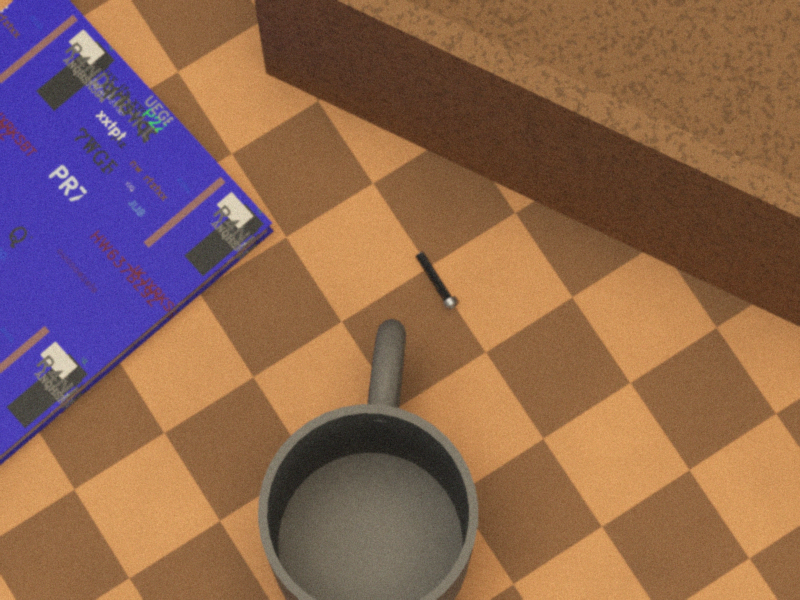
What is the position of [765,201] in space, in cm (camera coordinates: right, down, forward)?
(11.7, -3.2, 78.5)

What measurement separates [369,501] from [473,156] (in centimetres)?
13.1

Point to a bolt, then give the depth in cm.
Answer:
(437, 282), 89.7 cm

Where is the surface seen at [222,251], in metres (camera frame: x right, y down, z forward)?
(-0.065, -0.018, 0.891)

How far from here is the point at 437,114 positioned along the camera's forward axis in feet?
2.84

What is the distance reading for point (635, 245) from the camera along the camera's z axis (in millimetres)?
901

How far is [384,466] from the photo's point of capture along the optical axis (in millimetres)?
882

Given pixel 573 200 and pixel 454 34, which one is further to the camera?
pixel 573 200

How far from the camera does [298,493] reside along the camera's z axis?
0.88 m

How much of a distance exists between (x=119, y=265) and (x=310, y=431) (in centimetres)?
12.5

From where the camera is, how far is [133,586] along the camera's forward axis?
2.875ft

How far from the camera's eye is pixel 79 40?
0.91 metres

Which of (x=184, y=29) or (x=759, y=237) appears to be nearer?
(x=759, y=237)

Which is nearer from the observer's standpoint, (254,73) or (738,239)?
(738,239)

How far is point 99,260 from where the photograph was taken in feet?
2.92

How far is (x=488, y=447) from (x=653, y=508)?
63 mm

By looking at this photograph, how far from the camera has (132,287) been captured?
888 millimetres

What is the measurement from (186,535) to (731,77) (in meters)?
0.26
